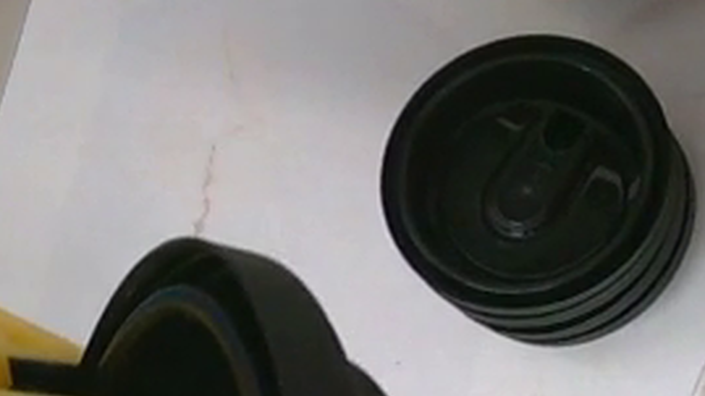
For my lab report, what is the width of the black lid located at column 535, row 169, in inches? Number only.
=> 3.9
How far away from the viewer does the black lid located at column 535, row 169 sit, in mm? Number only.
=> 330
